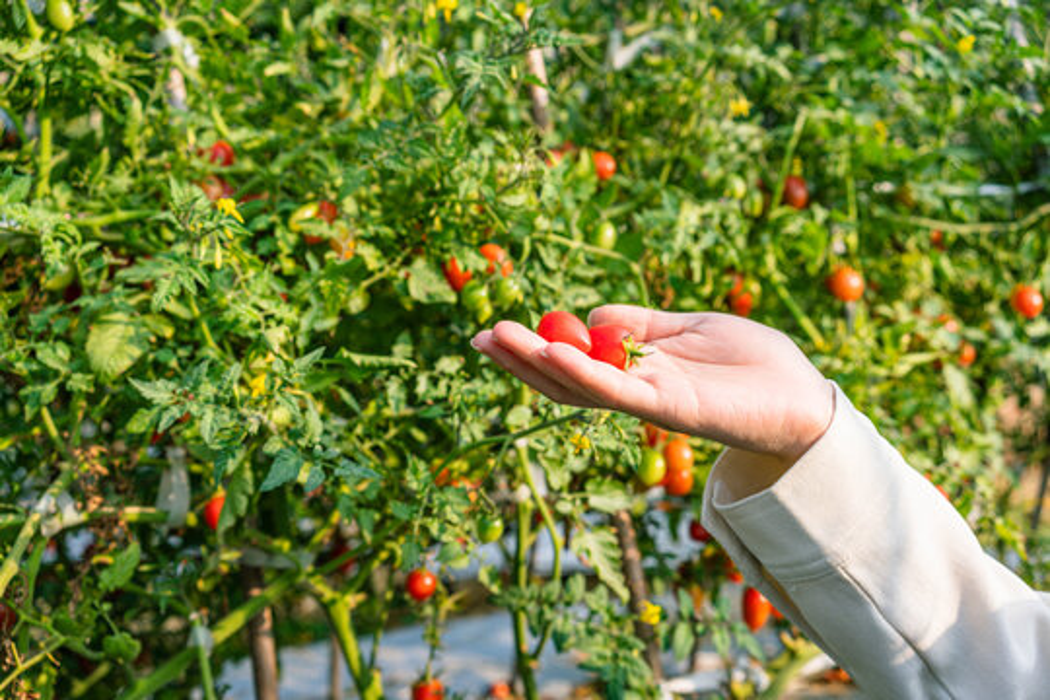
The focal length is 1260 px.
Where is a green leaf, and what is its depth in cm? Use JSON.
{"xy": [601, 557], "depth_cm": 71.2}
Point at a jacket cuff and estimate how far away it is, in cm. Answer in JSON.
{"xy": [809, 496], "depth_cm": 52.1}
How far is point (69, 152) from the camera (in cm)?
71.1
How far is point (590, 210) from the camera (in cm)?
73.9
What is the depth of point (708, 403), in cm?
49.2
